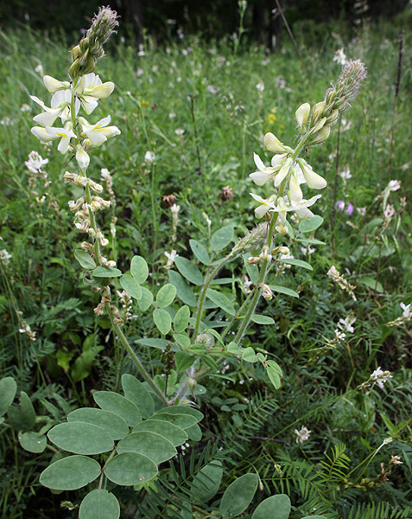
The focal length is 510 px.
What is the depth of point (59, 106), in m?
0.272
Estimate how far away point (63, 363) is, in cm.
43.0
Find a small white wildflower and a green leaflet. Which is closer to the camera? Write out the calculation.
Small white wildflower: pixel (341, 281), depth ~ 42.9 cm
Green leaflet: pixel (81, 438), depth ~ 26.3 cm
Depths: 26.3 < 42.9
Closer to the camera: green leaflet
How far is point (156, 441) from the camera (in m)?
0.262
